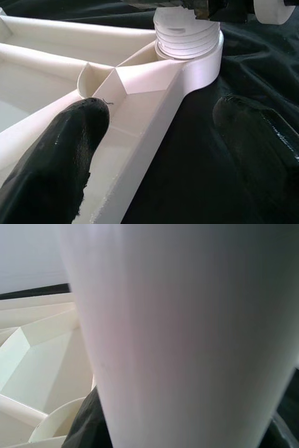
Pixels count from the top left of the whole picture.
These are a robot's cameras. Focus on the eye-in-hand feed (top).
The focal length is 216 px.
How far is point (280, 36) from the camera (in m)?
0.239
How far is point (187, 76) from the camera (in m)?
0.197
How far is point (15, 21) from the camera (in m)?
0.350
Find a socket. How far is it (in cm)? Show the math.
Location: (190, 57)
Opposite edges: (156, 33), (220, 33)
Apparent size = 220 - 156 = 64 px
Physical size: about 5.5 cm
Depth = focal length * physical size / apparent size = 216 * 5.5 / 64 = 18.6 cm
